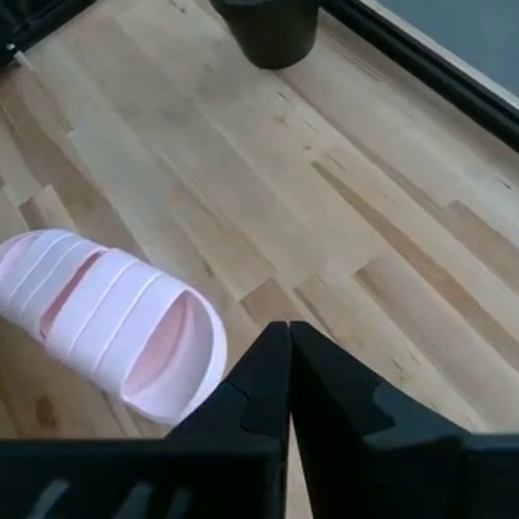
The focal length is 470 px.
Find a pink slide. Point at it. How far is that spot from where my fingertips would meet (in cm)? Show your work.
Where the fingertips would meet: pixel (295, 341), depth ≈ 10.9 cm
Pink slide: pixel (118, 319), depth ≈ 33.9 cm
Forward = object depth - fingertip depth = 33.9 - 10.9 = 23.0 cm
Right of the fingertips ≈ -10.5 cm
Down from the fingertips ≈ 2.3 cm
Total distance = sqrt(forward^2 + right^2 + down^2) = sqrt(23.0^2 + (-10.5)^2 + 2.3^2) = 25.4 cm
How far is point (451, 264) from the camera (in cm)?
39.5
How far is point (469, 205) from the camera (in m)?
0.412
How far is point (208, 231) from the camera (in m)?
0.461
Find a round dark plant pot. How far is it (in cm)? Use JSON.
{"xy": [273, 23], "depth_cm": 45.5}
